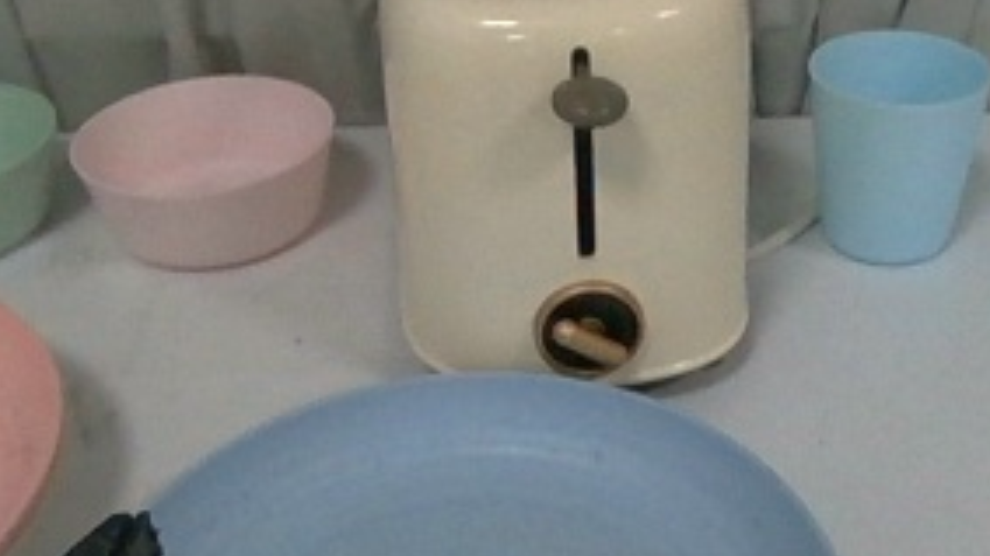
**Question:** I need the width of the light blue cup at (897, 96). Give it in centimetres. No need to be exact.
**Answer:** ~7 cm

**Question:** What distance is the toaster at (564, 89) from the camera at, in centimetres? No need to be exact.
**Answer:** ~45 cm

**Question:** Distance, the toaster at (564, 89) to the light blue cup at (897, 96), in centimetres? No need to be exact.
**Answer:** ~24 cm

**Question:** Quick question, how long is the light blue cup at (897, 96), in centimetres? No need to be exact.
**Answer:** ~11 cm

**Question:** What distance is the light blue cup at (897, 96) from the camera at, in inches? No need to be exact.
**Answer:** ~25 in

